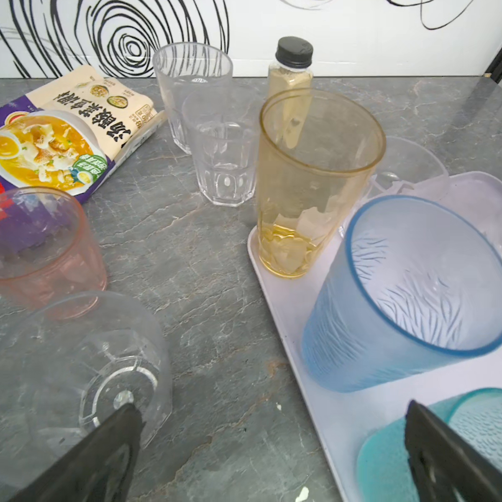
[request] Scanning the image column by column from right to left, which do you reach first, the frosted tumbler at <414, 309> or the snack packet at <57, 140>?
[reply] the frosted tumbler
[request] Pulling the frosted tumbler at <414, 309> to centre it in the picture: is the trailing edge its left or right side?
[reply] right
[request] If the arm drove the camera straight at either of the frosted tumbler at <414, 309> or the snack packet at <57, 140> at the same speed, which would leave more time to stop before impact?
[reply] the snack packet
[request] To touch the frosted tumbler at <414, 309>, would the camera have to travel farther than the snack packet at <57, 140> is from it?
[reply] no
[request] The snack packet at <57, 140> should sit in the middle of the final image. Adding canvas is not allowed, only trimming: which side, right or left?
[reply] right
